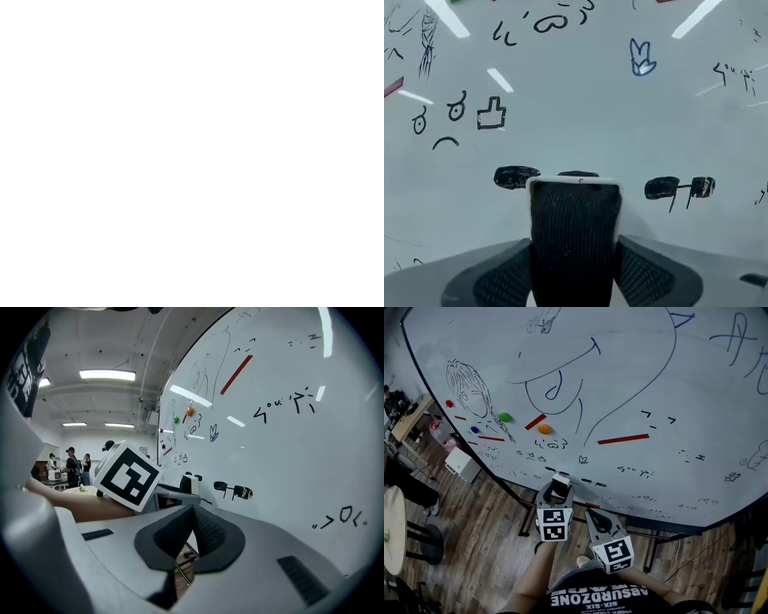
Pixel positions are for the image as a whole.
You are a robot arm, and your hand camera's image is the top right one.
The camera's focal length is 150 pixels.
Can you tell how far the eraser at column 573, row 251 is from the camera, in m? About 0.07 m.
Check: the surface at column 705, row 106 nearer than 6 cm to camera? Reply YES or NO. NO
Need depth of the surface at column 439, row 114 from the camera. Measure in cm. The depth is 11 cm.
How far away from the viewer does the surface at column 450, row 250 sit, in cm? 11 cm.
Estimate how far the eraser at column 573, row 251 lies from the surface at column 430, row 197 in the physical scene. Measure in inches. The distance is about 5 in.
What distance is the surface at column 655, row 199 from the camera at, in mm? I'd say 120 mm.
